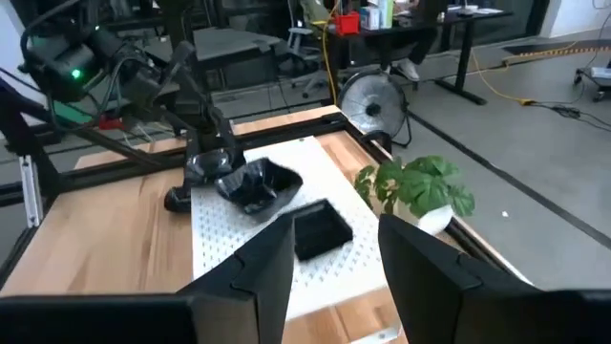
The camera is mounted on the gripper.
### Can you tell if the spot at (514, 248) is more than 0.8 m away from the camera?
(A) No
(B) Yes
B

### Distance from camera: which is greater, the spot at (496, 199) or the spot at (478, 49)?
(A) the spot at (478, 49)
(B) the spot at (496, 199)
A

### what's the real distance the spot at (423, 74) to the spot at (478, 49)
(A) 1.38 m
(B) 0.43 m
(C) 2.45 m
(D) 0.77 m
A

